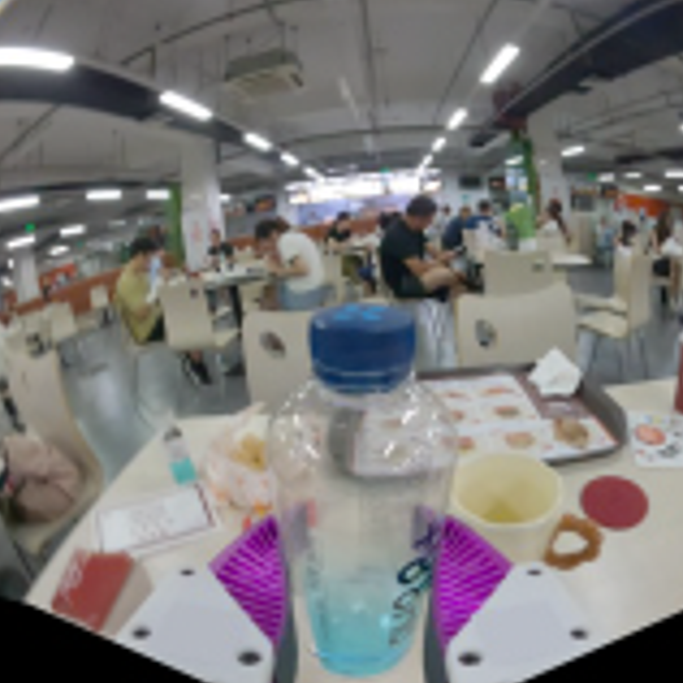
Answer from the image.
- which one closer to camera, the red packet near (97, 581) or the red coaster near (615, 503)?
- Should be the red packet.
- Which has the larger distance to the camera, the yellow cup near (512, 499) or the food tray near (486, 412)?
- I'd go with the food tray.
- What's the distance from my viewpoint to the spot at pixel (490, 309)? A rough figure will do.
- Roughly 76cm.
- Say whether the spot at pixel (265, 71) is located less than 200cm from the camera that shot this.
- no
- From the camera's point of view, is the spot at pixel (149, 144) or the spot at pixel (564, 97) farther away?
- That's the spot at pixel (149, 144).
